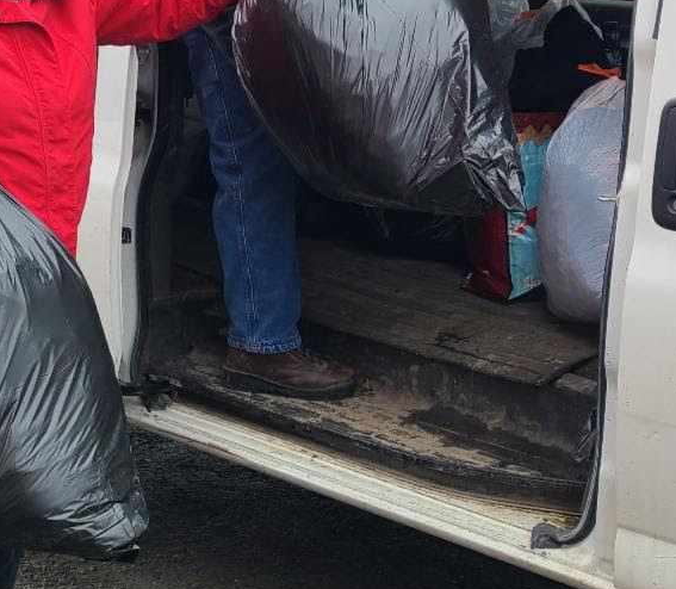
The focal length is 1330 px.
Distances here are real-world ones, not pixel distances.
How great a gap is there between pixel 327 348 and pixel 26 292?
4.58 ft

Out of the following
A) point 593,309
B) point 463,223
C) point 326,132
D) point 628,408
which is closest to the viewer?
point 628,408

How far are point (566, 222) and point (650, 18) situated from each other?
1.02m

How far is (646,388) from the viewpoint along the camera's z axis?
7.24 feet

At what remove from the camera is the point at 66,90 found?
2395 mm

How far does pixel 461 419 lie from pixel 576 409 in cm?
30

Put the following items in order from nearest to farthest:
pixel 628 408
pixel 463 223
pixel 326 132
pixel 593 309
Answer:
pixel 628 408 < pixel 326 132 < pixel 593 309 < pixel 463 223

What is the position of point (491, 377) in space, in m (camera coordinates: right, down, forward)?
(0.35, 0.19, 3.06)

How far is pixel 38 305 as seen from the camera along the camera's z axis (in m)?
2.20

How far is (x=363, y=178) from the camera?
2.66m

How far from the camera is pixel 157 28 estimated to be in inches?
107

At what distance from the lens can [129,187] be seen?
3.08 m

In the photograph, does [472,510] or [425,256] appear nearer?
[472,510]

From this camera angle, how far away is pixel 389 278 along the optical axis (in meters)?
3.84

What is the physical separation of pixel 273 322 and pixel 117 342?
1.24ft

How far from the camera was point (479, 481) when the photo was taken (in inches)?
107

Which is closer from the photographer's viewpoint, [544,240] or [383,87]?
[383,87]

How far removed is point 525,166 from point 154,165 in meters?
1.03

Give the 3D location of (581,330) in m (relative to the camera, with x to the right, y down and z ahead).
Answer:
(0.61, 0.09, 3.33)

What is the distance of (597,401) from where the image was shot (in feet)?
8.14

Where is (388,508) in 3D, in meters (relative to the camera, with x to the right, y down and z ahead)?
(0.10, 0.43, 2.70)

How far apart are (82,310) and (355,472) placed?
0.81 m

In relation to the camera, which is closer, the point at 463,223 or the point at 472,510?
the point at 472,510
